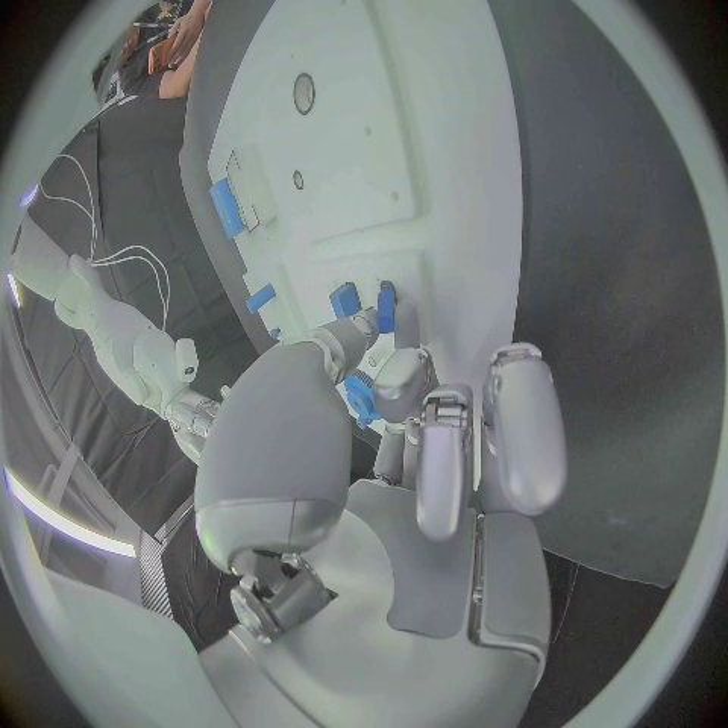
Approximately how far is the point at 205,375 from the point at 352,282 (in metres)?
1.220

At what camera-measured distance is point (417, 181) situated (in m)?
0.089

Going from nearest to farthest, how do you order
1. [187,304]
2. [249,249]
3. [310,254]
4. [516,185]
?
[516,185]
[310,254]
[249,249]
[187,304]

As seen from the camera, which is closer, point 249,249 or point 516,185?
point 516,185

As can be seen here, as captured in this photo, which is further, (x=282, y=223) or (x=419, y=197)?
(x=282, y=223)

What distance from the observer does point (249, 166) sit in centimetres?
14.5

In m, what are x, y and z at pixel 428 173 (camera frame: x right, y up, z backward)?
(0.031, 0.077, -0.084)

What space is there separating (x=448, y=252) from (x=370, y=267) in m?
0.055

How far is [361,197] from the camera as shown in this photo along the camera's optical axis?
0.357 ft

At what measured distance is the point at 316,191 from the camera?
0.128 m

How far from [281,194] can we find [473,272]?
6.80 inches

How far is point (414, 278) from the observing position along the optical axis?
118 millimetres

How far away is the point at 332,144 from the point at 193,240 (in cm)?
153.1

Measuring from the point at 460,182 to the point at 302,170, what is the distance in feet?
0.375

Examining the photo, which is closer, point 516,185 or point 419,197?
point 516,185

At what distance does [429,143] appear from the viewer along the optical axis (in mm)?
75

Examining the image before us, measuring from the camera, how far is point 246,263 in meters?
0.302

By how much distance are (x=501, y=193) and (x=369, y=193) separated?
7.1cm

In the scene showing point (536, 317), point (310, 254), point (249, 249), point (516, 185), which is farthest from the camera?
point (249, 249)

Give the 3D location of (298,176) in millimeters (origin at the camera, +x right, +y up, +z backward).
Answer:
(-54, 118, -130)

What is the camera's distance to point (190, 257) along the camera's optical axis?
0.957 metres

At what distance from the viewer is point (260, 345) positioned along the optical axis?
60.1cm

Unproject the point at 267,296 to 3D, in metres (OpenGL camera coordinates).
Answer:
(-0.134, 0.074, -0.251)
